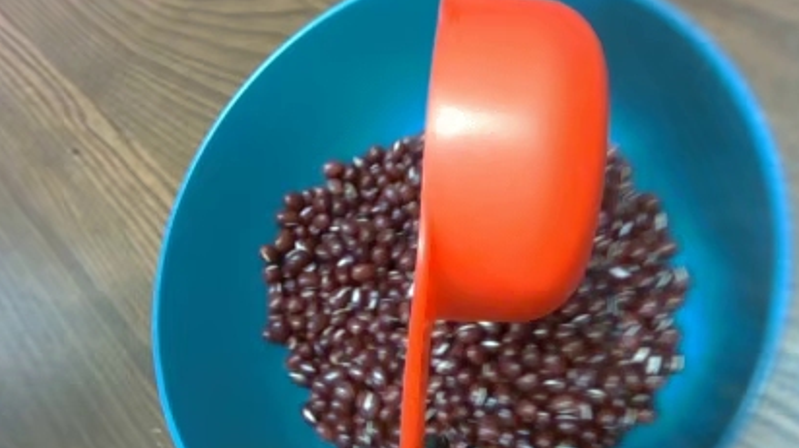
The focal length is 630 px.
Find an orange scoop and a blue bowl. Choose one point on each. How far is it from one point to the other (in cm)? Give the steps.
Orange scoop: at (516, 138), depth ≈ 9.6 cm
Blue bowl: at (330, 99), depth ≈ 21.1 cm
Offset in the image plane ≈ 5.9 cm
Depth offset = 21.1 − 9.6 = 11.5 cm
Distance = √(offset in the image plane² + depth offset²) = √(5.9² + 11.5²) = 12.9 cm
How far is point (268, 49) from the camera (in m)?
0.347
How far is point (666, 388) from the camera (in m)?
0.177
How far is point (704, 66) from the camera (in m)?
0.142
